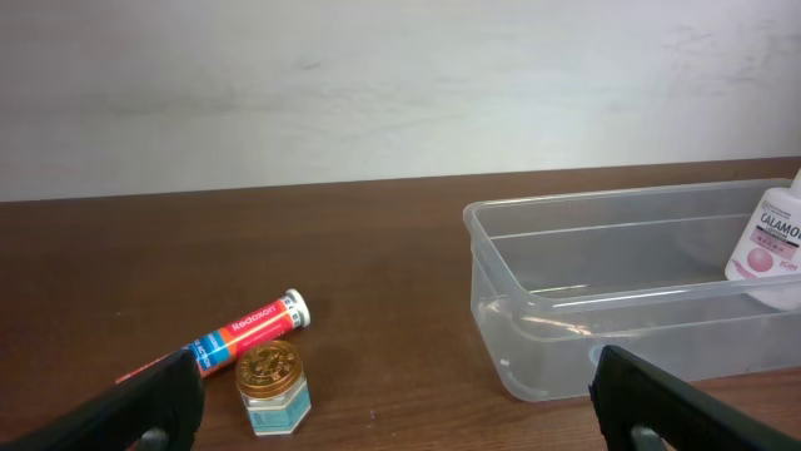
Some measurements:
Prompt: Quick question: does the container located at 598,263 need to move left to line up with the motionless gripper? Format: JSON
Response: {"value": true}

Prompt: To reach the container located at 598,263, which is stationary, would the small gold-lidded jar move closer to the camera or farther from the camera? Format: JSON
Response: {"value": "farther"}

Prompt: So in this frame, is the bottle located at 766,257 off to the right or the left of the gripper? Format: JSON
Response: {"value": "right"}

Prompt: Quick one: is the gripper right or left of the small gold-lidded jar in the frame? Format: JSON
Response: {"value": "right"}

Prompt: Will the fingertips stop short of the bottle if the gripper is pushed forward 0.1 m? Format: JSON
Response: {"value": true}

Prompt: Relative to the photo, should the small gold-lidded jar be pushed down or up so it arrives at the bottle? Format: JSON
Response: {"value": "up"}

Prompt: To drag the container located at 598,263 across to the small gold-lidded jar, does it go up or down in the image? Format: JSON
Response: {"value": "down"}

